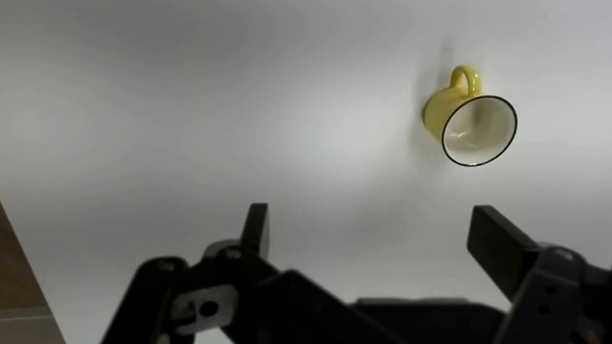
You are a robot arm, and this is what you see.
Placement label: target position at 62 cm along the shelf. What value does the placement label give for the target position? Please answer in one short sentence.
The placement label gives a target position of 62 cm.
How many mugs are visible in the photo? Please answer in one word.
One
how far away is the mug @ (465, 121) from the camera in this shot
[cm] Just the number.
56.3
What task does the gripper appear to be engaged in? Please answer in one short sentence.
The gripper appears to be approaching a mug, possibly to pick it up.
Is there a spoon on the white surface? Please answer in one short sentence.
No, there is no spoon on the white surface.
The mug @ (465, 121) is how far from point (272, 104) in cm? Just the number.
28.8
